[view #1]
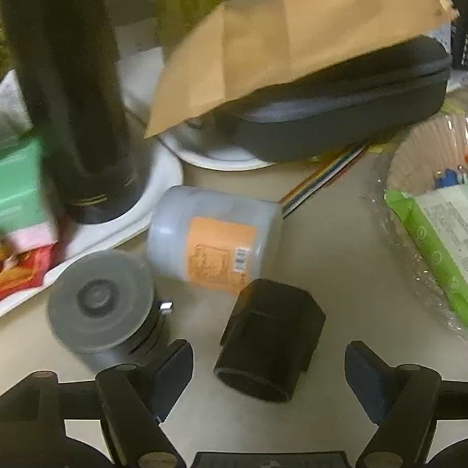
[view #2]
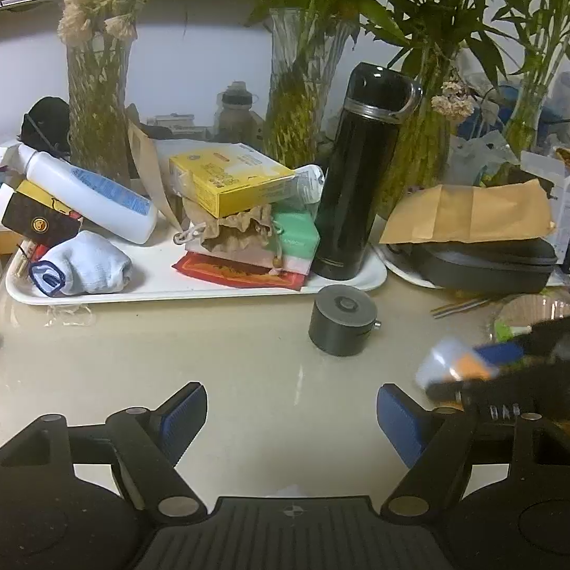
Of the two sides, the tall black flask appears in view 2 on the right.
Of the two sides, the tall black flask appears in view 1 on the left.
